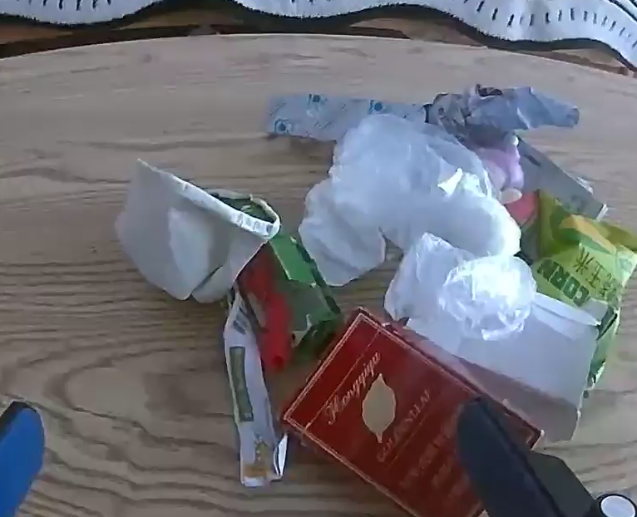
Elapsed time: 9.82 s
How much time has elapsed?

9.82 s

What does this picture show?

A pile of used packaging, including a red box, clear plastic and crumpled wrappers, lies on a wooden surface.

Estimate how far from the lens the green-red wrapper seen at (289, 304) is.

About 9.0 inches.

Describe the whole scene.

Assorted packaging and wrappers are heaped on a wood-grain surface, with clear crumpled plastic in the middle and a dark red box with gold lettering at the front. A pale crumpled container sits on the left and a green and yellow packet on the right. Gripper tips show at the lower edges, and a white and black striped edge of fabric runs along the top.

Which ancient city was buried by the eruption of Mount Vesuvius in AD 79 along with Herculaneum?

Pompeii

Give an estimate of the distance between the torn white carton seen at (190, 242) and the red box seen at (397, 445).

That's roughly 4.7 inches.

